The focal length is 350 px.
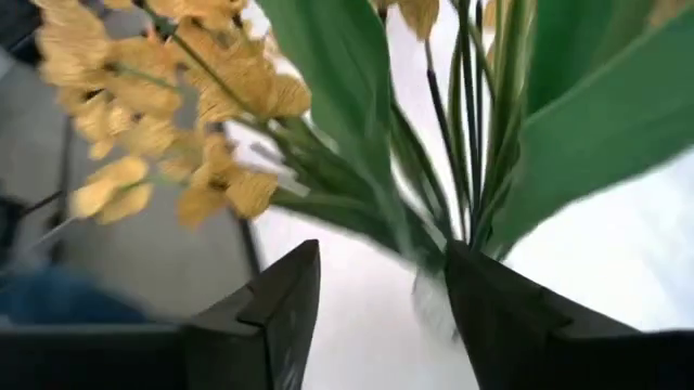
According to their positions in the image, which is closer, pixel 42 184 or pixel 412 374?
pixel 412 374

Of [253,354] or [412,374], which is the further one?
[412,374]

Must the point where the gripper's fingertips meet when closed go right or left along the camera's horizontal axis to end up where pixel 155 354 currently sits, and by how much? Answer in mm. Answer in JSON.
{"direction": "left", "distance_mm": 30}

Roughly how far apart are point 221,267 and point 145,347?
1.56 m

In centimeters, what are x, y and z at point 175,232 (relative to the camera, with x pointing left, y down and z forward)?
(83.8, 17.1, 166.1)

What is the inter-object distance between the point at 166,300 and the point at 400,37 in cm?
149.0

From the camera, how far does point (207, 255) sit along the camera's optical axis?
1.53 m

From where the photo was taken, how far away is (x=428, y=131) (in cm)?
37.8

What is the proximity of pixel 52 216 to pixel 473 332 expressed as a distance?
2.65 metres

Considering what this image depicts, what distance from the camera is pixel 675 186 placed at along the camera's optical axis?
270 mm

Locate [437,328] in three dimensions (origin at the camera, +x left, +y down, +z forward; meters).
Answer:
(-0.070, 0.107, 0.282)

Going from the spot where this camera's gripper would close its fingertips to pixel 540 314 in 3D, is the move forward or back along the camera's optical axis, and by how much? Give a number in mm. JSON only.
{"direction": "back", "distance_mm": 47}

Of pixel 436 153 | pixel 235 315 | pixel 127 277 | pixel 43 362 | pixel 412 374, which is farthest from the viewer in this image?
pixel 127 277

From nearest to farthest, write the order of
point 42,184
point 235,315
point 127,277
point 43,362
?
point 43,362 → point 235,315 → point 127,277 → point 42,184

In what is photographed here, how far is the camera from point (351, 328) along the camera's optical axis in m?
0.30

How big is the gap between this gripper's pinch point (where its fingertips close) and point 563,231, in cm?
24.0

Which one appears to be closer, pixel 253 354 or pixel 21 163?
pixel 253 354

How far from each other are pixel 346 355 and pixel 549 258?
18.3cm

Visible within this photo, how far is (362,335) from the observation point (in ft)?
0.98

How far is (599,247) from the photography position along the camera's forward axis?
270 millimetres

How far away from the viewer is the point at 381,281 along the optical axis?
315 millimetres

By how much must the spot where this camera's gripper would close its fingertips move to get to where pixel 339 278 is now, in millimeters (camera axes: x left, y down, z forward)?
(21, 59, 222)

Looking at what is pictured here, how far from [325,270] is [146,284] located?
5.098 feet

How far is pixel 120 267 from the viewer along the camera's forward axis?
1679 millimetres

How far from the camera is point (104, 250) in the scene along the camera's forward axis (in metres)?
1.77

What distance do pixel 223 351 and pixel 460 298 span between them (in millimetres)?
66

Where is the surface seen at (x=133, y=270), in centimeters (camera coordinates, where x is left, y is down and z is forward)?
(102.5, 34.9, 164.0)
